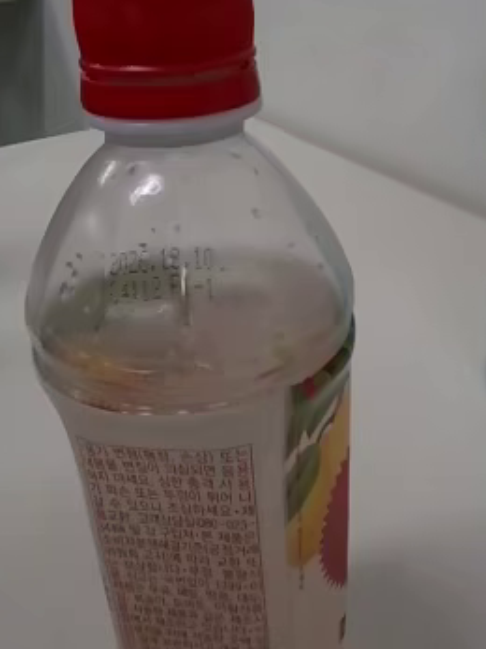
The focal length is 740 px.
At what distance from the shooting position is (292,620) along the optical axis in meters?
0.17

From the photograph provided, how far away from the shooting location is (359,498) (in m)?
0.30

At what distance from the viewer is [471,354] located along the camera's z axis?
1.274 ft

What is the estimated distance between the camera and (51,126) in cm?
163.5

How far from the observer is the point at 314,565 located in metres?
0.17

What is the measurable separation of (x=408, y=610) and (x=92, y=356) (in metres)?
0.18

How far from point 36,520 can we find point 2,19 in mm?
1734

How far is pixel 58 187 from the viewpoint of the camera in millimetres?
646

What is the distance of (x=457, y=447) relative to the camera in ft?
1.07

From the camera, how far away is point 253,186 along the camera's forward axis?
13.0cm

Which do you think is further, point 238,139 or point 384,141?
point 384,141

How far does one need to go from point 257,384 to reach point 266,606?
59mm

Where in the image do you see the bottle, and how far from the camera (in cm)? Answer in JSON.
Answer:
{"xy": [199, 438], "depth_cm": 13.2}

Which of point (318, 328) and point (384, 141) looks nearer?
point (318, 328)

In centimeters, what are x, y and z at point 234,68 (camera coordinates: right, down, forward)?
(-0.1, -4.2, 12.1)

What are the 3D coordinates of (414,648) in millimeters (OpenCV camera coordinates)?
(57, 107, 241)

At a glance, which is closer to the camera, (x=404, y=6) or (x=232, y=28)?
(x=232, y=28)

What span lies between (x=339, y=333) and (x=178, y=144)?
4.6cm
